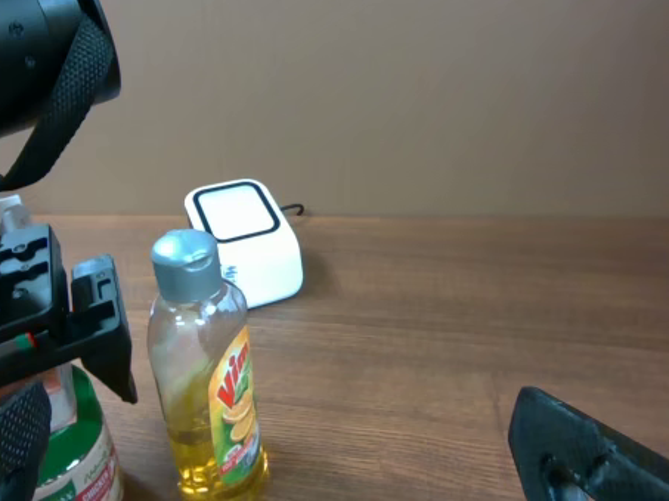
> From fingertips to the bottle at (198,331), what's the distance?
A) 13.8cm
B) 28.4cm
A
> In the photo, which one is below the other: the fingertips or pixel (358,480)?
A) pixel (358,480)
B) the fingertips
A
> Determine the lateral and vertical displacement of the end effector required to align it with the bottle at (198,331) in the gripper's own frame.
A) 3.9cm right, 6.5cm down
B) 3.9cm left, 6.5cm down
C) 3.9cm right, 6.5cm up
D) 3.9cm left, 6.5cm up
B
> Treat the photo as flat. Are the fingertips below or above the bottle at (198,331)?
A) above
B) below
B
